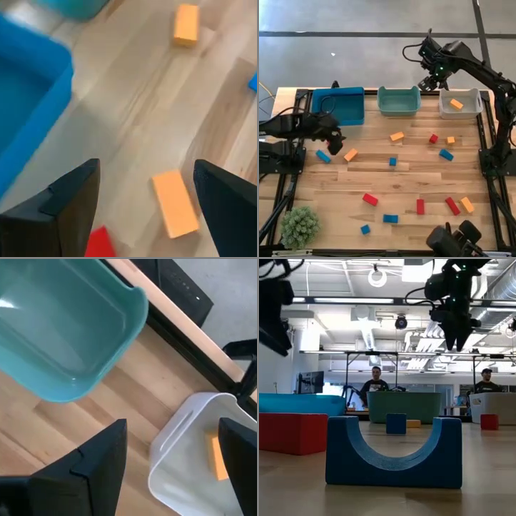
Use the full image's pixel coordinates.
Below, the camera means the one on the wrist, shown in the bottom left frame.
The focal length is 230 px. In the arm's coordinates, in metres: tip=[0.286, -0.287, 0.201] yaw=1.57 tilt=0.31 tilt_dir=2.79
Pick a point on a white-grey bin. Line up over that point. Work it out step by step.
White-grey bin: at (192, 466)
Spot straight below the gripper: (143, 391)
Error right in the picture ~ 0.074 m
Error up in the picture ~ -0.114 m
Picture right, in the arm's axes = (cos(yaw), sin(yaw)) = (cos(1.57), sin(1.57)) = (0.001, 1.000)
Picture up, in the arm's axes = (-sin(yaw), cos(yaw)) = (-1.000, 0.001)
Move = error right * picture right + error up * picture up = 0.074 * (0.001, 1.000) + (-0.114) * (-1.000, 0.001) = (0.114, 0.074) m
Goal = tip + move = (0.286, -0.287) + (0.114, 0.074) = (0.400, -0.213) m
Length of the move = sqrt(0.114**2 + 0.074**2) = 0.136 m
Lined up before moving (within 0.02 m)? 0.136 >= 0.02, so no
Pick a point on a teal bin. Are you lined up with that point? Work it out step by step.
Teal bin: at (43, 323)
Spot straight below the gripper: (143, 391)
Error right in the picture ~ -0.127 m
Error up in the picture ~ 0.087 m
Picture right, in the arm's axes = (cos(yaw), sin(yaw)) = (cos(1.57), sin(1.57)) = (0.001, 1.000)
Picture up, in the arm's axes = (-sin(yaw), cos(yaw)) = (-1.000, 0.001)
Move = error right * picture right + error up * picture up = -0.127 * (0.001, 1.000) + 0.087 * (-1.000, 0.001) = (-0.087, -0.127) m
Goal = tip + move = (0.286, -0.287) + (-0.087, -0.127) = (0.199, -0.414) m
Length of the move = sqrt((-0.087)**2 + (-0.127)**2) = 0.154 m
Lined up (within 0.02 m)? 0.154 >= 0.02, so no
